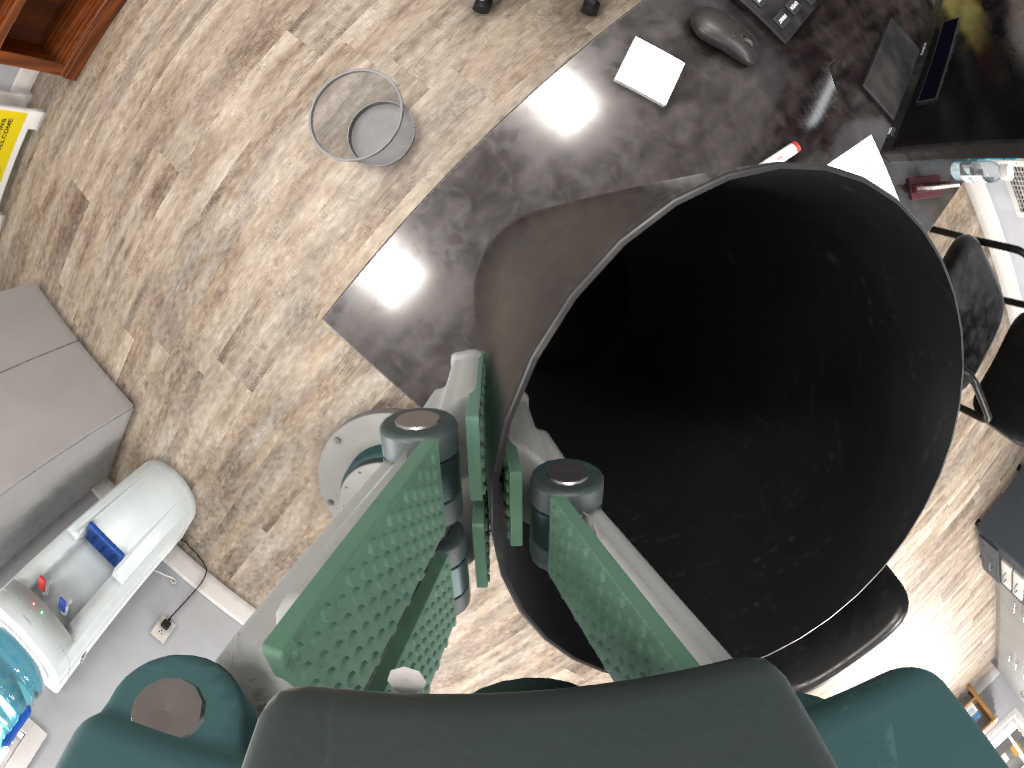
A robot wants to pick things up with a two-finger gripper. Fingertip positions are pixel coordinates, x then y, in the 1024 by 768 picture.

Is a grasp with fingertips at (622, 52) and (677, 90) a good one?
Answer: Yes

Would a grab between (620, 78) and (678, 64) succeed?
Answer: No

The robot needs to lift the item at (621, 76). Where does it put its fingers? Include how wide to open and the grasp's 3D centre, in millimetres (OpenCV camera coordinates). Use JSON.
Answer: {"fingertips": [[620, 55], [679, 87]], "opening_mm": 90, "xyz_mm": [185, -419, 513]}

